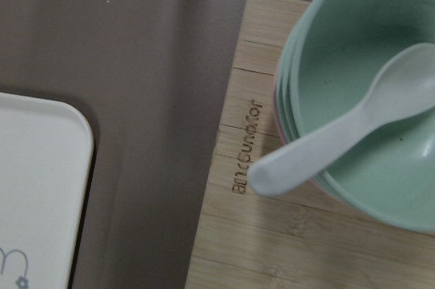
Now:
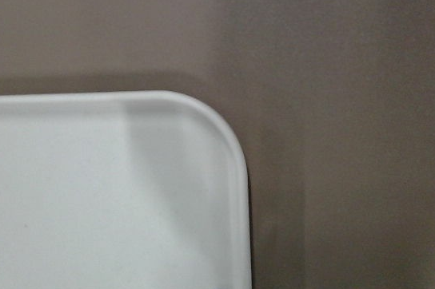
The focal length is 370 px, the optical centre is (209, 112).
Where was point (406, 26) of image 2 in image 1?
[173, 95]
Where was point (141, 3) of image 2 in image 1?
[59, 58]
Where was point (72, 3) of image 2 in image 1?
[23, 50]
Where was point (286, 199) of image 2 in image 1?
[106, 168]
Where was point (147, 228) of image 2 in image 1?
[27, 177]
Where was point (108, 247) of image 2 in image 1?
[0, 186]
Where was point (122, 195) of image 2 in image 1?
[18, 156]
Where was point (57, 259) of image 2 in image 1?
out of view
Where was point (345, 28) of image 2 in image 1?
[149, 90]
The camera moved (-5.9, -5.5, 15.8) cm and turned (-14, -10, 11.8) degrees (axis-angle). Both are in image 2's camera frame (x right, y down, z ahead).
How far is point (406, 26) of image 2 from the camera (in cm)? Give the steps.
In image 1: (173, 95)
Lens distortion: small
Without the rotation = (173, 95) rotated by (14, 10, -11.8) degrees = (225, 3)
Shift in x = 225 - 406 = -181 px
Pixels from centre = 225 - 209 = 16 px
Depth = (focal length · move right - pixels from centre · move ahead) / shift = (370 · (-5.9) - 16 · 15.8) / (-181) = (-2183 - 252.8) / (-181) = -2435.8 / (-181) = 13.5 cm
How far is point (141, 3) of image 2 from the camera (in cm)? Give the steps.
In image 1: (59, 58)
Lens distortion: small
Without the rotation = (59, 58) rotated by (14, 10, -11.8) degrees = (107, -7)
Shift in x = 107 - 141 = -34 px
Pixels from centre = 107 - 209 = -102 px
Depth = (focal length · move right - pixels from centre · move ahead) / shift = (370 · (-5.9) - (-102) · 15.8) / (-34) = (-2183 - (-1611.6)) / (-34) = -571.4 / (-34) = 16.8 cm
